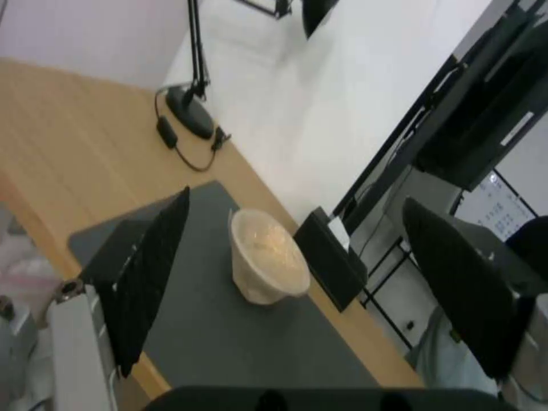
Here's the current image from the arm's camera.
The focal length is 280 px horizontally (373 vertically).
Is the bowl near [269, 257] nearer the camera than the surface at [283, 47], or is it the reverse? the bowl near [269, 257]
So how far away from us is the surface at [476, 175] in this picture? approximately 29.0 inches
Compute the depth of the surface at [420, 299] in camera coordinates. approximately 110.0 inches
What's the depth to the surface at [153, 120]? approximately 24.8 inches
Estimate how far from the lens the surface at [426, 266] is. approximately 4.4 inches
